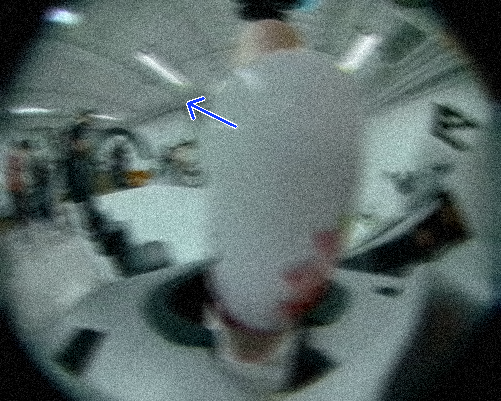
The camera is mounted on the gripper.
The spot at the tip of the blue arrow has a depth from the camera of 3.03 meters.
